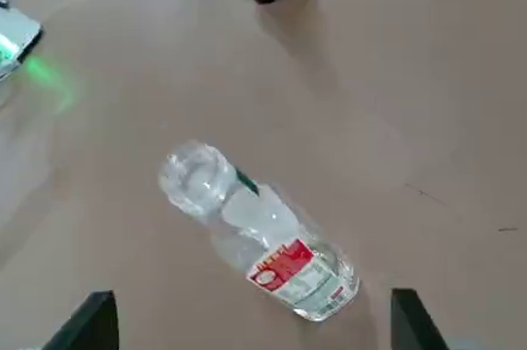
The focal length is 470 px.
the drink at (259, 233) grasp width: 5.6 centimetres
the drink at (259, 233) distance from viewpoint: 29.7 centimetres
